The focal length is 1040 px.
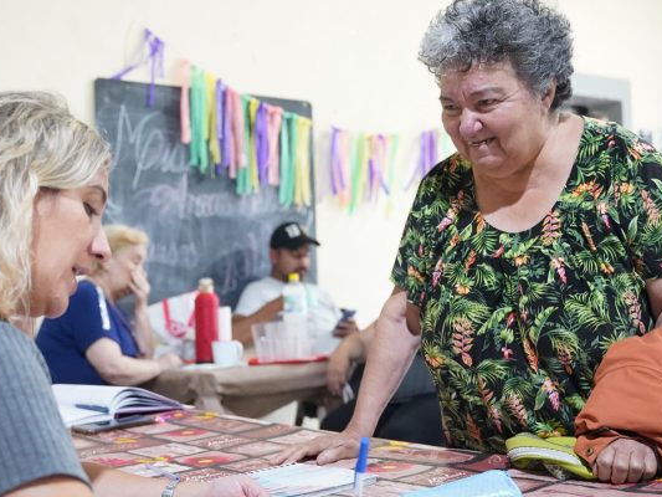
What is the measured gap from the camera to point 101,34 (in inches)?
177

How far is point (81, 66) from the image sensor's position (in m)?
4.43

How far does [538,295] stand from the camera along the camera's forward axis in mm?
1782

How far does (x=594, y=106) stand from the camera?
281 inches

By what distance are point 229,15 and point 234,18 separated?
0.09ft

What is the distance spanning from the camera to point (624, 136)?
6.01 feet

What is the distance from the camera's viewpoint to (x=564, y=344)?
1752 mm

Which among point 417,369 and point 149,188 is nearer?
point 417,369

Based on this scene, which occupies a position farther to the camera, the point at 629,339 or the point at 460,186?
the point at 460,186

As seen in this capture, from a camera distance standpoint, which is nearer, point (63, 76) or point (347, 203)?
point (63, 76)

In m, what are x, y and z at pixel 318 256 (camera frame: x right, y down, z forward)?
(-0.06, 0.04, 5.32)

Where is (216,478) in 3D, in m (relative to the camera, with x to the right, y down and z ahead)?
(-0.17, 0.34, 1.53)

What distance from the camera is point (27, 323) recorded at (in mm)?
1280

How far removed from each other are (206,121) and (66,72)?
0.72 meters

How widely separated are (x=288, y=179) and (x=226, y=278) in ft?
1.96

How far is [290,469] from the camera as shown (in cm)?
167

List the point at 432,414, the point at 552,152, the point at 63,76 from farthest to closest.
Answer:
the point at 63,76, the point at 432,414, the point at 552,152

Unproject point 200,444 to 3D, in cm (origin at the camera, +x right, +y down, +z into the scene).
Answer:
(-24, 37, 195)

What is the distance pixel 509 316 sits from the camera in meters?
1.82

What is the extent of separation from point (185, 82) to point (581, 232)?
326 centimetres

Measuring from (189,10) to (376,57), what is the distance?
121 cm

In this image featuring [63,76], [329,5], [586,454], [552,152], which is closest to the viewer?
[586,454]

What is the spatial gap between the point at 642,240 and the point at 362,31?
13.2 feet
